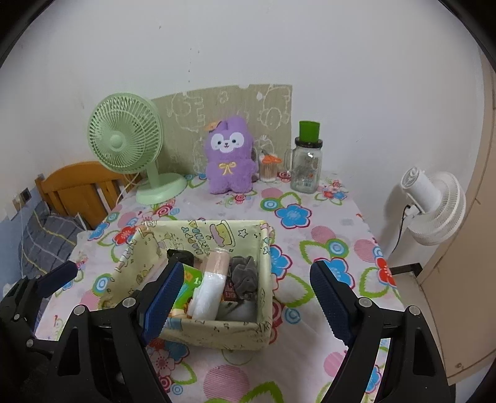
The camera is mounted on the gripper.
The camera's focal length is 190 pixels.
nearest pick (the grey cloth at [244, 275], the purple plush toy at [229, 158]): the grey cloth
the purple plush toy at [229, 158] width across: 5 inches
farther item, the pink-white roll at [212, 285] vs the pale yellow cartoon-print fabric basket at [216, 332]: the pink-white roll
